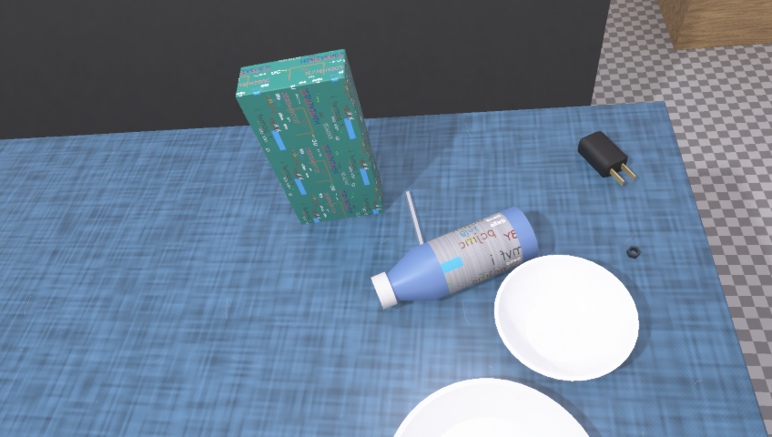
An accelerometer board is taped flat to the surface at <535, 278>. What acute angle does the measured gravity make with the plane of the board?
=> 33 degrees.
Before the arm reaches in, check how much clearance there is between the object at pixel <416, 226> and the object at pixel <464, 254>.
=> 1.2 cm.
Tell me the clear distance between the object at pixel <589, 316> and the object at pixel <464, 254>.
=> 0.9 cm.
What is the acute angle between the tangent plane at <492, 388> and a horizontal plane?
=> 38 degrees.
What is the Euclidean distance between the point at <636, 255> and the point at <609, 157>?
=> 10.2 cm.
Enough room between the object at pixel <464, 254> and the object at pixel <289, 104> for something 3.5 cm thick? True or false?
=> True.
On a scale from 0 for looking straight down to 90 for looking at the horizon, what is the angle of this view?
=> 38 degrees.
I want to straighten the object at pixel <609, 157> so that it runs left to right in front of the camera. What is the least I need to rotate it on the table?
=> 67 degrees.
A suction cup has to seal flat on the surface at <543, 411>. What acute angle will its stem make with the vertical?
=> 37 degrees.
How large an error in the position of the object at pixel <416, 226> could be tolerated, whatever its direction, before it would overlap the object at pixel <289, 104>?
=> 2.4 cm.
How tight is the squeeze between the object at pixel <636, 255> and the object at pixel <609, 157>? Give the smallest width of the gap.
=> 6.7 cm.
